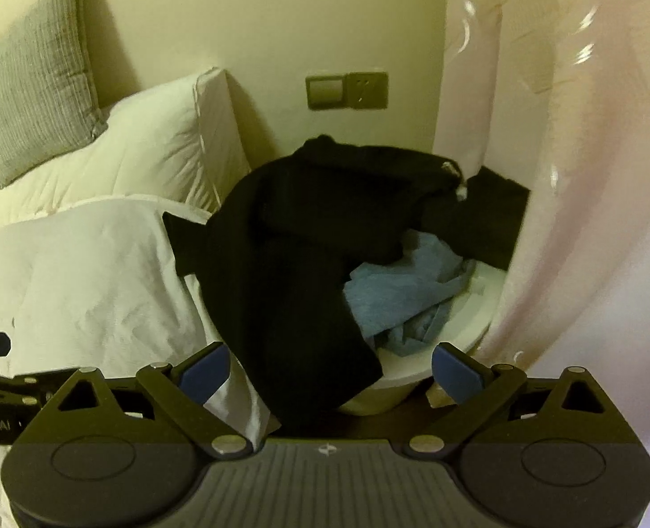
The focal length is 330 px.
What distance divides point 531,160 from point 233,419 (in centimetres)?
59.2

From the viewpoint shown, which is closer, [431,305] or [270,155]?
[431,305]

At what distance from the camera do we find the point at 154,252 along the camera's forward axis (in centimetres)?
48.2

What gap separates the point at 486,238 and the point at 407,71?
1.270 feet

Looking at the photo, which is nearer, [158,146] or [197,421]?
[197,421]

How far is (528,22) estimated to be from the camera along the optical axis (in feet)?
0.89

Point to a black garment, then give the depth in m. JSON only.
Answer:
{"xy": [296, 254], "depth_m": 0.414}

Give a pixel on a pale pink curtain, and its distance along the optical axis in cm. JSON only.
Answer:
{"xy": [577, 170], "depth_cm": 23.0}

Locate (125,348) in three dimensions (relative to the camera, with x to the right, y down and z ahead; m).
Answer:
(-0.277, 0.115, 0.388)

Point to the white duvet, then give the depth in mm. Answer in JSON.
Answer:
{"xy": [87, 272], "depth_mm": 432}

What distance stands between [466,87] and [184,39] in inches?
21.35

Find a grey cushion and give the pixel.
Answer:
[38,85]

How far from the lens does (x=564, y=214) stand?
266 mm

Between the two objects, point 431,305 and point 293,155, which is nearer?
point 431,305

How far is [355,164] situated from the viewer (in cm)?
52.7

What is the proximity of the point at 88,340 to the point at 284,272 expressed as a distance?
0.31m

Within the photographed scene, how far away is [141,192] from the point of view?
537 millimetres

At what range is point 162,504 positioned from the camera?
0.121 feet

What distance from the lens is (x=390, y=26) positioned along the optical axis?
20.17 inches

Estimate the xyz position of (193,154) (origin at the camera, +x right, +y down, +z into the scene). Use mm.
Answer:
(-245, -205, 559)

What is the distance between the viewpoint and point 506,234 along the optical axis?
1.500ft

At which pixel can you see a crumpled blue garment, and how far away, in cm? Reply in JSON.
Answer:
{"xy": [412, 299], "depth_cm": 39.4}
